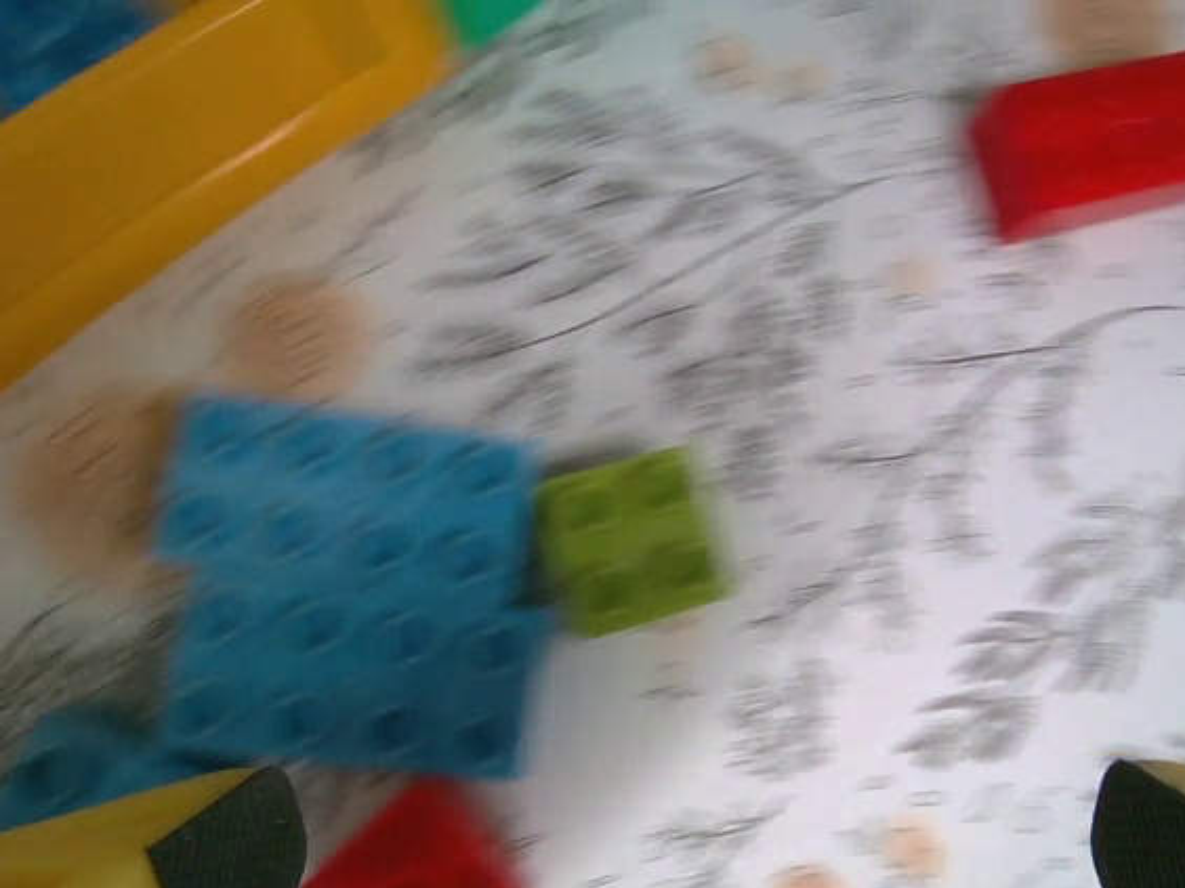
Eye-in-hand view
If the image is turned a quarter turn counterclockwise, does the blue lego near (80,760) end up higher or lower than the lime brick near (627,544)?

Lower

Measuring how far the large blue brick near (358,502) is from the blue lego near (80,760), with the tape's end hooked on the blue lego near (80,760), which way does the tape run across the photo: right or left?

Right

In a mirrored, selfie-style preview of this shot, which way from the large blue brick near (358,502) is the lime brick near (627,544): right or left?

Left

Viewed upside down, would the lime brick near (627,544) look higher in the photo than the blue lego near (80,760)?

No

